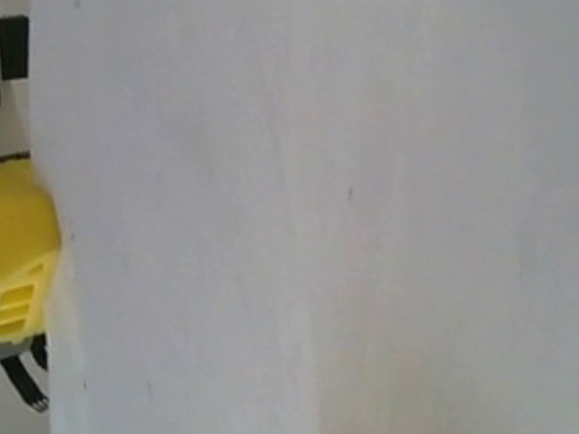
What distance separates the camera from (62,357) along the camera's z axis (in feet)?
0.71

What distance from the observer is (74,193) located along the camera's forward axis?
0.20 metres

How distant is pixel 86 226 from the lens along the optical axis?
7.33 inches

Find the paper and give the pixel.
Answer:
[375,222]

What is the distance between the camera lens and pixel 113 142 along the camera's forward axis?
167 millimetres

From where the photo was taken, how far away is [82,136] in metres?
0.19

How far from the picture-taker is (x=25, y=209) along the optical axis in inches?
8.42
